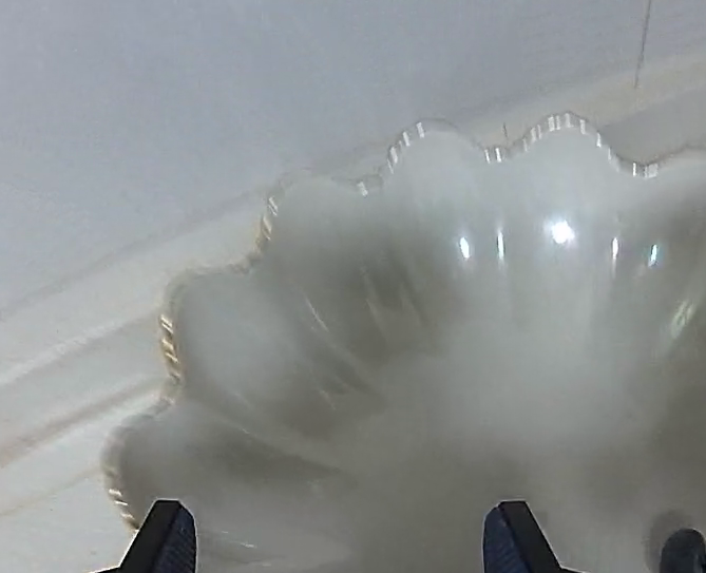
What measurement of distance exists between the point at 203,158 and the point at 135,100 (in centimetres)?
3.8

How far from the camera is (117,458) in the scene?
0.177 metres

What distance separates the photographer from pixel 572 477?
0.226 m

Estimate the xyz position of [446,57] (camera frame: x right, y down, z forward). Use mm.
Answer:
(39, -96, 257)

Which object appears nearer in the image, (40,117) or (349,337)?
(40,117)

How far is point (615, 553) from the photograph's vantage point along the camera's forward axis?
0.667 ft

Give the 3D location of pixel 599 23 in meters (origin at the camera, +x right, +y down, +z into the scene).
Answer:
(0.119, -0.130, 0.281)

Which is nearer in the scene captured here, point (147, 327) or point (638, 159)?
point (147, 327)

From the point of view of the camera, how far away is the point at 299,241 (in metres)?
0.244

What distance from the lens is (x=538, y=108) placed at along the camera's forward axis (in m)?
0.299

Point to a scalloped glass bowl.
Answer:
[558, 309]

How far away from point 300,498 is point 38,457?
0.419ft

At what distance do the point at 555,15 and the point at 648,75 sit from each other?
8.9 cm

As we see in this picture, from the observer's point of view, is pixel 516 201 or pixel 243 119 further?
pixel 516 201

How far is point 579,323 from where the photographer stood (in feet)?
0.868

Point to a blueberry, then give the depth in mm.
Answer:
(685, 559), 187 mm

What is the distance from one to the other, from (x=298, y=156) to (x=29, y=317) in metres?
0.127

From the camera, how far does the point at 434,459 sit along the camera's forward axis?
23.6 cm

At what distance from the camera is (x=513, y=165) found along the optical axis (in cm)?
26.4
